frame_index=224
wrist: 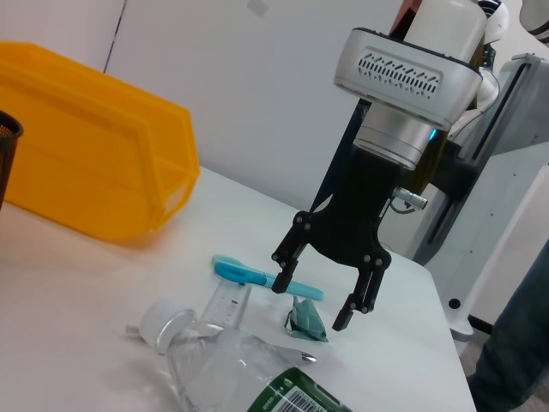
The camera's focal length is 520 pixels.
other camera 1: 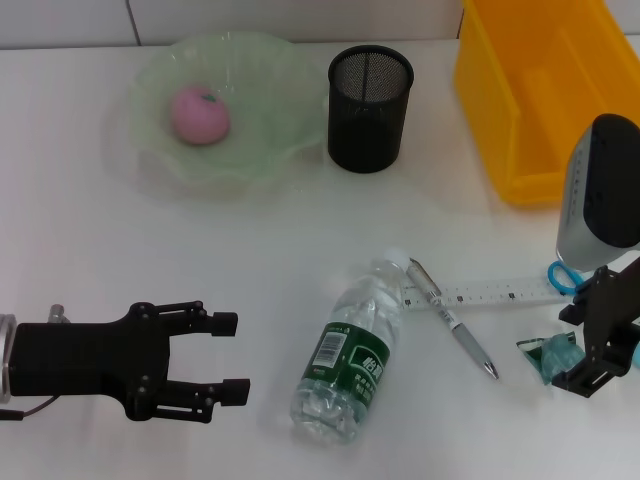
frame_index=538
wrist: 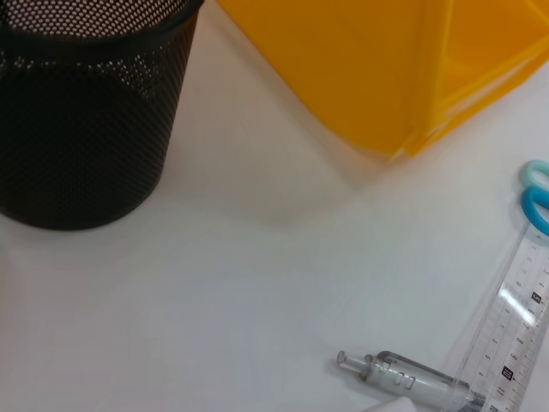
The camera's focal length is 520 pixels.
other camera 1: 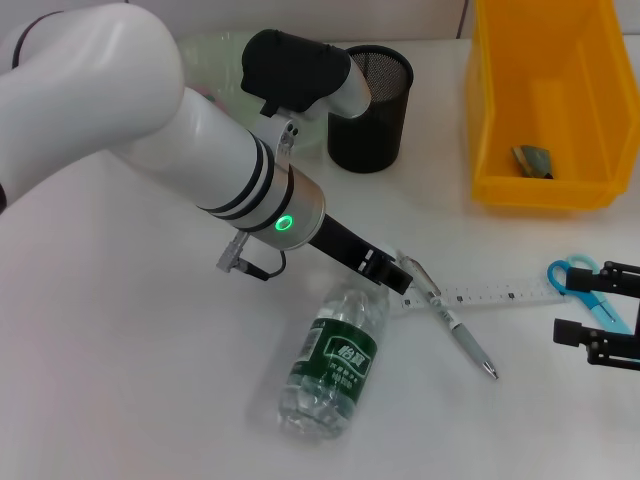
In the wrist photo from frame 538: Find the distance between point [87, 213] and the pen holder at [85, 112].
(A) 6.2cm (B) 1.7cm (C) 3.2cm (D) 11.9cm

A

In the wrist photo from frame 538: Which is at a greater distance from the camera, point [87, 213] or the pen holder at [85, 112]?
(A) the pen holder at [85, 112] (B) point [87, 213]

B

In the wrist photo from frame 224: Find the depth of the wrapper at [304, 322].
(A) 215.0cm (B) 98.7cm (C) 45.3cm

C

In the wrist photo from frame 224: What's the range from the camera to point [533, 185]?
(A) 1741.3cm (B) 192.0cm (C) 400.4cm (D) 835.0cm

B

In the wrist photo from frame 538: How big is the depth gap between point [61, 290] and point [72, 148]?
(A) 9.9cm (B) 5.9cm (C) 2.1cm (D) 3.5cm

D

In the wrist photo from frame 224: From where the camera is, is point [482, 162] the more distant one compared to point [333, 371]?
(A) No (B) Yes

B

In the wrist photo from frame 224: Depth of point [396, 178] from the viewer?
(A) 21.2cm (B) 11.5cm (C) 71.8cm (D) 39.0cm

D

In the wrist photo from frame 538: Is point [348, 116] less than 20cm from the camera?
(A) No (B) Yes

A

